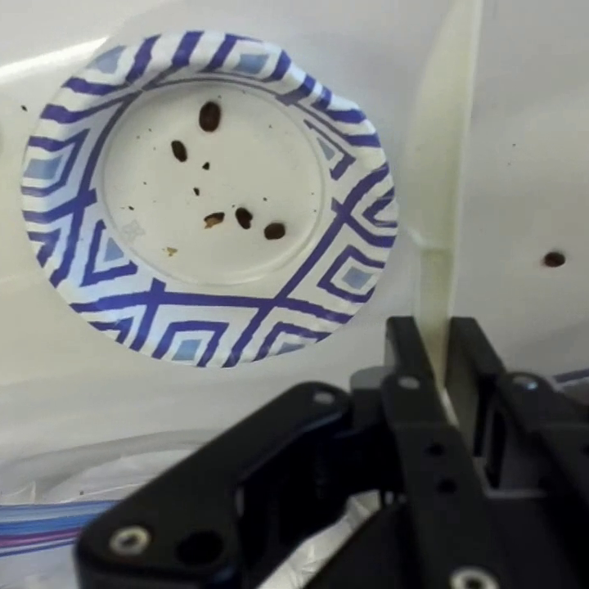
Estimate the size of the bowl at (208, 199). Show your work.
Real size ~ 14.5 cm
Edges: (32, 242), (383, 152)
Size in the image = sqrt((383 - 32)**2 + (242 - 152)**2) = 362 px
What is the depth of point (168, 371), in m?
0.335
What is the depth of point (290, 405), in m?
0.117
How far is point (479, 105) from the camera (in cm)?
26.3
